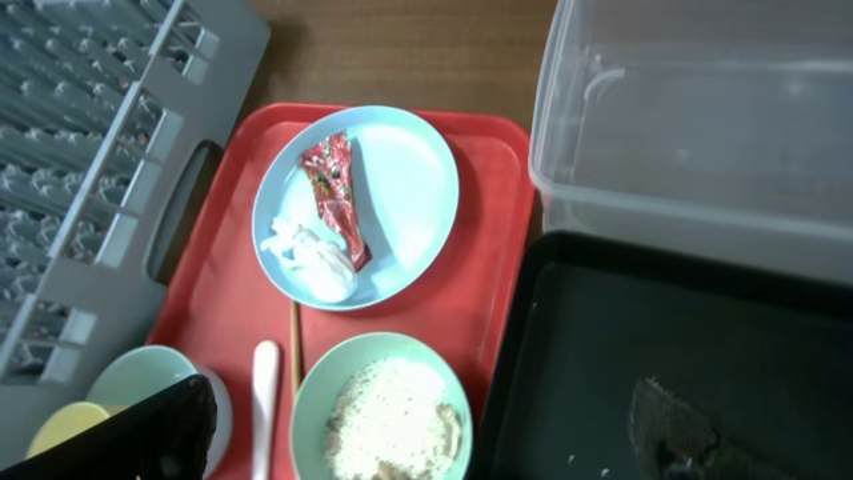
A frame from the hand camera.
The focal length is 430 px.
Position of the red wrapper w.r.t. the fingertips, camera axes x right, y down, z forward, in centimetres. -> (-8.6, -10.7, 29.7)
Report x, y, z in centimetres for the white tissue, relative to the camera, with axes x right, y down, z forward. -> (-8.2, 1.8, 35.2)
